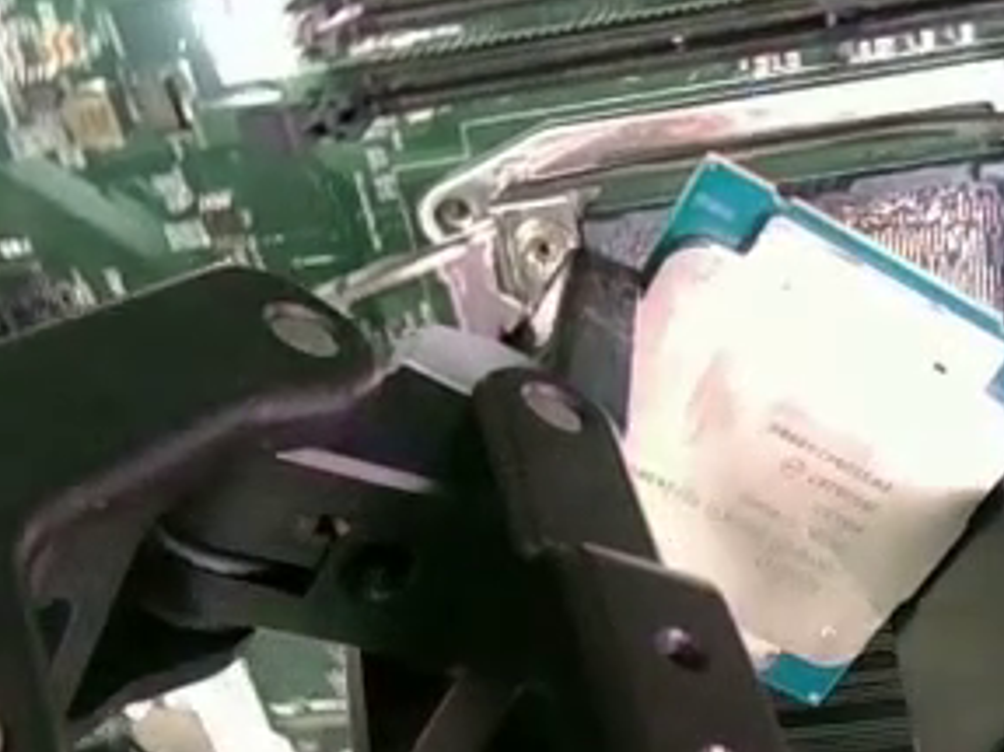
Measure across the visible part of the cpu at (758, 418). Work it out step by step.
True size ≈ 4.3 cm
Edges: (635, 340), (954, 543)
Size in pixels = √((954 − 635)² + (543 − 340)²) = 378 px
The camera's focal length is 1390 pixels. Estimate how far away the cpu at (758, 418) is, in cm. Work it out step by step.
Depth = focal length × true size ÷ size in pixels = 1390 × 4.3 ÷ 378 = 15.8 cm
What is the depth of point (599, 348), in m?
0.136
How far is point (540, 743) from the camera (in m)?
0.090
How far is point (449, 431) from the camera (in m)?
0.117
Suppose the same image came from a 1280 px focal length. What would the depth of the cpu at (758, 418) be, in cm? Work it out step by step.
Depth = focal length × true size ÷ size in pixels = 1280 × 4.3 ÷ 378 = 14.6 cm
